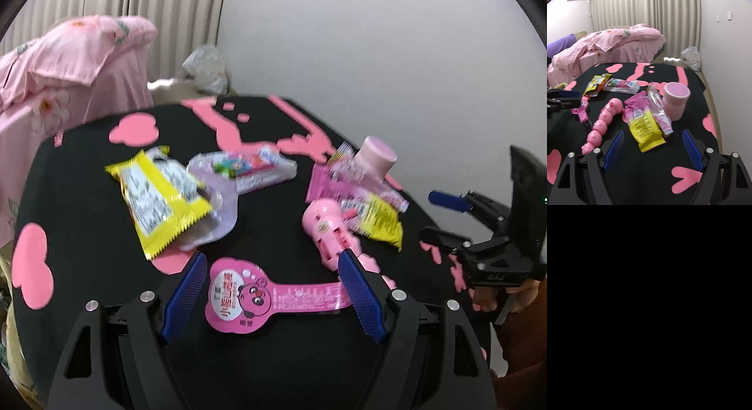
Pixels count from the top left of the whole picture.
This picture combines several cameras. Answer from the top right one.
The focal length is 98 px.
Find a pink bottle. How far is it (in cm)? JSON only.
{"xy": [675, 99], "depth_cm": 16.7}
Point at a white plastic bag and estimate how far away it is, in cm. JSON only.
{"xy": [692, 58], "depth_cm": 144.7}
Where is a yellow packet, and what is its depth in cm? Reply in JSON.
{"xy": [646, 131], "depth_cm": 16.2}
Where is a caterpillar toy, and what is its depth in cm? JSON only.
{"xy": [601, 123], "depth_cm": 15.7}
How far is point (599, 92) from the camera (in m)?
0.265
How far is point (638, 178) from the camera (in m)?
0.120
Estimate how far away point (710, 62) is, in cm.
107.5
